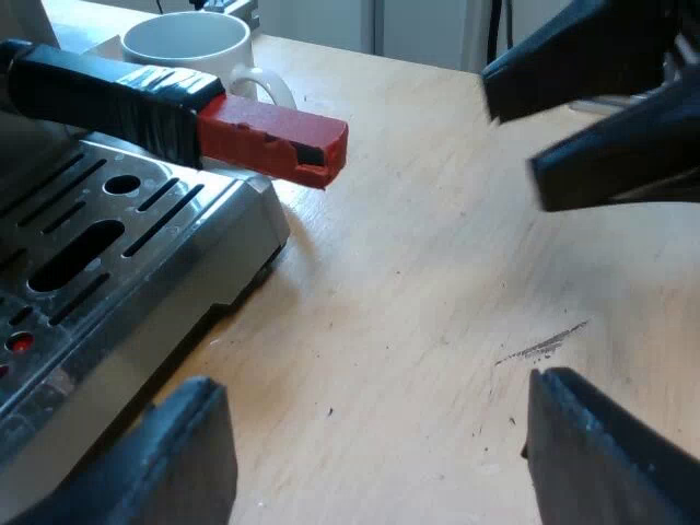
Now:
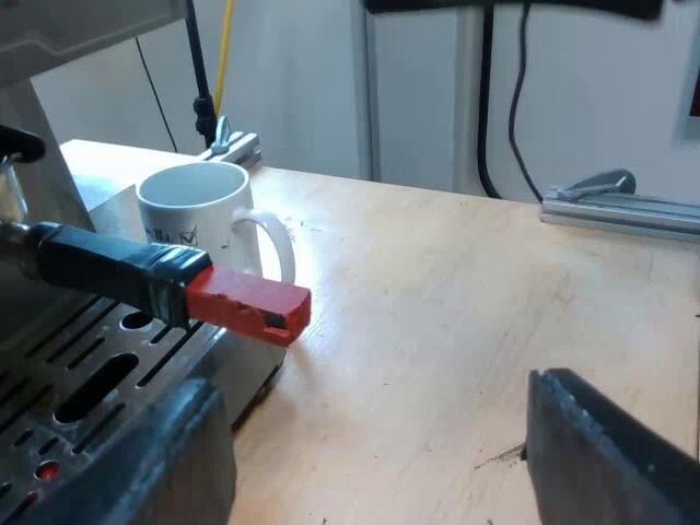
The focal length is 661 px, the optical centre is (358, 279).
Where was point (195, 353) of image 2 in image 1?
[188, 225]
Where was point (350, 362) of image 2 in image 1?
[359, 248]
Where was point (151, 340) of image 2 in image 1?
[138, 207]
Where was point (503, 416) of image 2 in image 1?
[527, 310]
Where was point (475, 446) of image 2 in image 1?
[496, 341]
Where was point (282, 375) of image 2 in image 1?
[284, 258]
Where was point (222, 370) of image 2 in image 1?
[220, 244]
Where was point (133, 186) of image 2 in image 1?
[117, 37]
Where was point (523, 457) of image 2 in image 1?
[547, 355]
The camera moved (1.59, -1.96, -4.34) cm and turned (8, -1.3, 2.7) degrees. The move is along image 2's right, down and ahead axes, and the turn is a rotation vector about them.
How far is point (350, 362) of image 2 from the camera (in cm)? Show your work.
Match in image 1: (359, 248)
Lens distortion: small
Without the rotation = (359, 248) rotated by (-8, 1.3, -2.7) degrees = (375, 340)
Disparity in x = 375 − 350 = 25 px
Pixels from centre = 375 − 358 = 17 px
Depth = (focal length × move right − pixels from centre × move ahead) ÷ disparity = (661 × 1.59 − 17 × (-4.34)) ÷ 25 = (1050.99 − (-73.78)) ÷ 25 = 1124.77 ÷ 25 = 45.0 cm
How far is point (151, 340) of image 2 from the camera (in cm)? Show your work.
Match in image 1: (138, 207)
Lens distortion: small
Without the rotation = (138, 207) rotated by (-8, 1.3, -2.7) degrees = (155, 310)
Disparity in y = 310 − 340 = -30 px
Pixels from centre = 310 − 279 = 31 px
Depth = (focal length × move down − pixels from centre × move ahead) ÷ disparity = (661 × (-1.96) − 31 × (-4.34)) ÷ (-30) = (-1295.56 − (-134.54)) ÷ (-30) = -1161.02 ÷ (-30) = 38.7 cm
